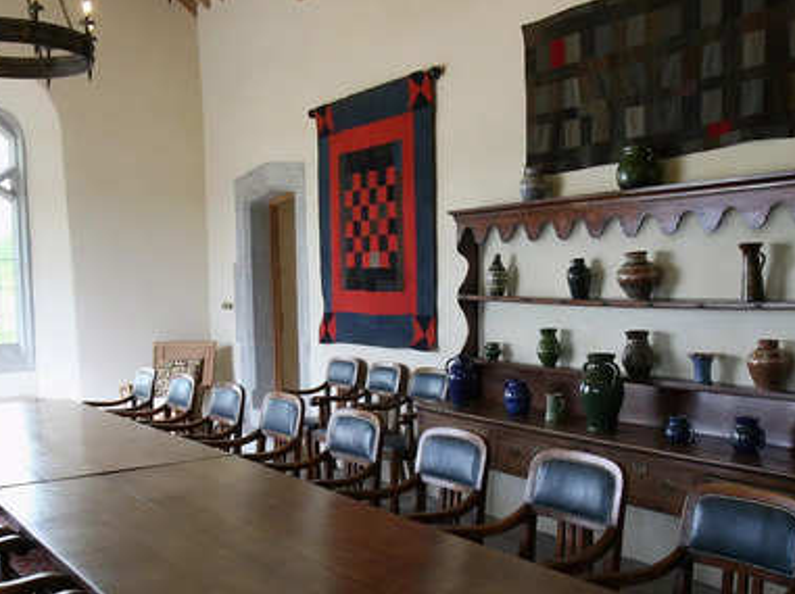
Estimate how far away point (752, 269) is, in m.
3.714
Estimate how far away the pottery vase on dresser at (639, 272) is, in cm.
415.6
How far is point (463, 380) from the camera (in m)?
5.090
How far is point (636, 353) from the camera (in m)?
4.191
